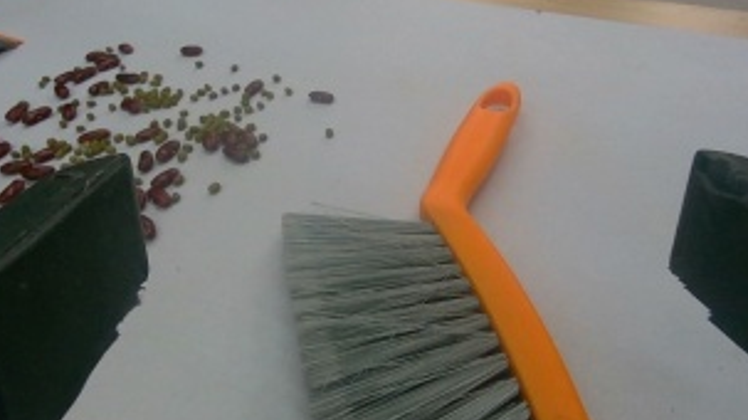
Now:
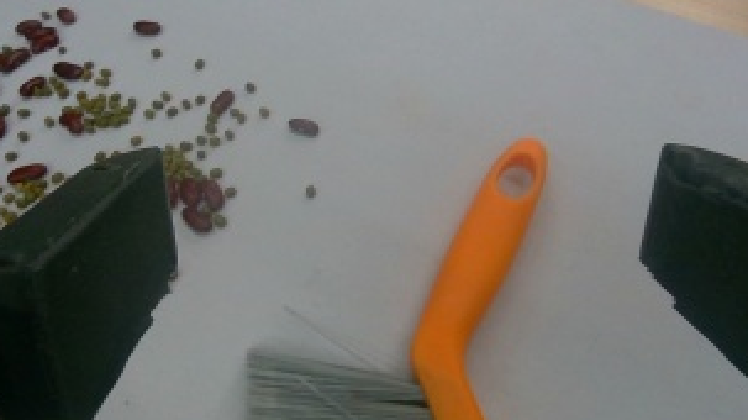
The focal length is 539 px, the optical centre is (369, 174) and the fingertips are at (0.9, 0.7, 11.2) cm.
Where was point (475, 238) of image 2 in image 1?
[467, 134]
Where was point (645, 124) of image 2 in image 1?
[601, 80]
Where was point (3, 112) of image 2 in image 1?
[74, 103]
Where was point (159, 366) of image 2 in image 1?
[203, 243]
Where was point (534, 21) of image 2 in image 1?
[503, 29]
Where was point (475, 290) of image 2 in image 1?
[471, 162]
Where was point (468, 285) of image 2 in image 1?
[465, 159]
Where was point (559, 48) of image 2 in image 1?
[524, 42]
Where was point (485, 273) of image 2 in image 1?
[478, 152]
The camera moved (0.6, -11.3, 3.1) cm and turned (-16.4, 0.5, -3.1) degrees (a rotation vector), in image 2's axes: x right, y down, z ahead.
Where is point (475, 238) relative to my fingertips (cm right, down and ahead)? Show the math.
In image 1: (467, 134)
Lens distortion: small
Corrected for the turn = (467, 134) rotated by (16.4, -0.5, 3.1) degrees = (475, -23)
Disparity in y = -23 - 238 = -261 px
Pixels from centre = -23 - 174 = -197 px
Depth = (focal length · move down - pixels from centre · move ahead) / disparity = (539 · (-11.3) - (-197) · 3.1) / (-261) = (-6090.7 - (-610.7)) / (-261) = -5480 / (-261) = 21.0 cm
Right of the camera = (x - centre x) · depth / focal length = (475 - 369) · 21.0 / 539 = 4.1 cm
Down from the camera = (y - centre y) · depth / focal length = (238 - 174) · 21.0 / 539 = 2.5 cm
From the fingertips = (right, down, depth) - fingertips = (4.1, 2.5, 21.0) - (0.9, 0.7, 11.2) = (3.2, 1.8, 9.8) cm
Between the fingers? no
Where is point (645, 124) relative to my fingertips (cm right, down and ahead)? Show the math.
In image 1: (601, 80)
Lens distortion: small
Corrected for the turn = (601, 80) rotated by (16.4, -0.5, 3.1) degrees = (627, -77)
Disparity in y = -77 - 124 = -201 px
Pixels from centre = -77 - 174 = -251 px
Depth = (focal length · move down - pixels from centre · move ahead) / disparity = (539 · (-11.3) - (-251) · 3.1) / (-201) = (-6090.7 - (-778.1)) / (-201) = -5312.6 / (-201) = 26.4 cm
Right of the camera = (x - centre x) · depth / focal length = (645 - 369) · 26.4 / 539 = 13.5 cm
Down from the camera = (y - centre y) · depth / focal length = (124 - 174) · 26.4 / 539 = -2.4 cm
From the fingertips = (right, down, depth) - fingertips = (13.5, -2.4, 26.4) - (0.9, 0.7, 11.2) = (12.6, -3.1, 15.2) cm
Between the fingers? no
